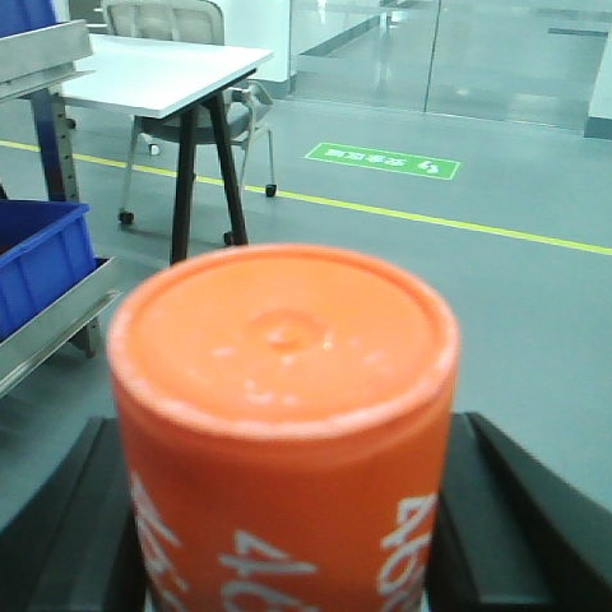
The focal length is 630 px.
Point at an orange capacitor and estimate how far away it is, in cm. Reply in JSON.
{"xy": [283, 384], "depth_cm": 7.5}
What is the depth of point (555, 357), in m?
1.887
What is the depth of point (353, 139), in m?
3.678
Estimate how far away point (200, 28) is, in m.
2.060
